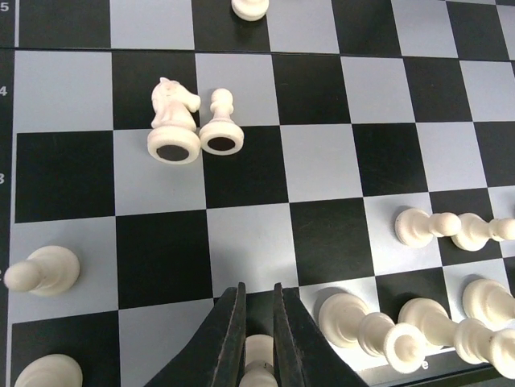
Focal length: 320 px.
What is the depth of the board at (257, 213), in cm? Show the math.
Actual span ≈ 12.4 cm
Endpoints: (257, 22), (257, 332)
Span in pixels = 332 − 22 = 310 px
Distance = focal length × actual span ÷ span in pixels = 320 × 12.4 ÷ 310 = 12.8 cm
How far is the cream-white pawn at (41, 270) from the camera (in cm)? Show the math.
Actual span ≈ 1.5 cm
Endpoints: (41, 247), (41, 295)
Span in pixels = 295 − 247 = 48 px
Distance = focal length × actual span ÷ span in pixels = 320 × 1.5 ÷ 48 = 10.0 cm
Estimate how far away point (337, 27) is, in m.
0.14
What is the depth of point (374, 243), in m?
0.13
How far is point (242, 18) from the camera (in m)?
0.13
